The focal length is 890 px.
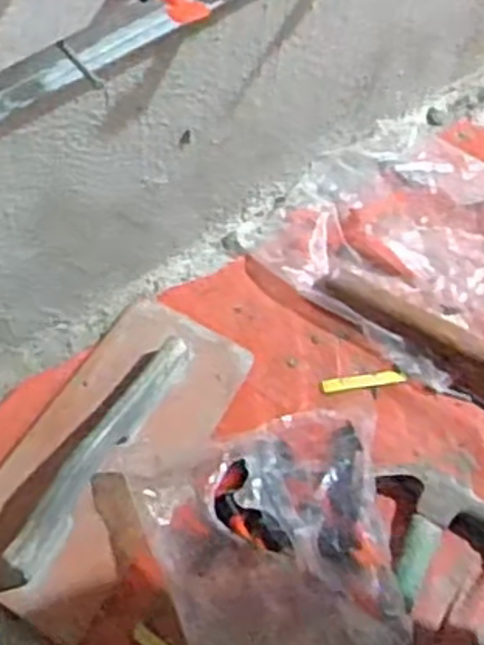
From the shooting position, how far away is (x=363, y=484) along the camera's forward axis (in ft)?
2.478

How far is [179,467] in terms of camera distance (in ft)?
2.538

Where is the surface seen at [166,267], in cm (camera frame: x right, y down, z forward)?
(-7.6, -5.6, 89.7)

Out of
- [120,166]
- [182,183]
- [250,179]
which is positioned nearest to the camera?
[120,166]

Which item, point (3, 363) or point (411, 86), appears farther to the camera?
point (411, 86)

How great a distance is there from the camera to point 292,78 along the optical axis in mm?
798

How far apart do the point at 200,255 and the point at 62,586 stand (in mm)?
357

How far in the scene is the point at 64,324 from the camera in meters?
0.847

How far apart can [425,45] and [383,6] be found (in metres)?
0.117

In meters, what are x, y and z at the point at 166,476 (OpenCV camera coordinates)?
(-0.065, 0.134, 0.768)

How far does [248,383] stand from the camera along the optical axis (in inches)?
33.61

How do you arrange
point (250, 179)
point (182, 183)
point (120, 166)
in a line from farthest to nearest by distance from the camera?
point (250, 179) → point (182, 183) → point (120, 166)

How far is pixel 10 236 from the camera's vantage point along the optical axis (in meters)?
0.702

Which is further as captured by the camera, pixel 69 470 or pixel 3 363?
pixel 3 363

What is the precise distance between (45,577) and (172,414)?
0.183 m

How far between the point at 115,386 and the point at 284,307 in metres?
0.188

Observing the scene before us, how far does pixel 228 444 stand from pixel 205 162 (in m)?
0.256

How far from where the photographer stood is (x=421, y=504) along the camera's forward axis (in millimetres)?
788

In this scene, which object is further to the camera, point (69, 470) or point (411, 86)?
point (411, 86)

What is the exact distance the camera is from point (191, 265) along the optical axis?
0.915m

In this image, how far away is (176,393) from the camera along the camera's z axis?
0.844 meters

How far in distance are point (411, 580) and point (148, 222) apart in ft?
1.289

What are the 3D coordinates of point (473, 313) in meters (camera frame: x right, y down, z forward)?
(0.229, -0.008, 0.899)
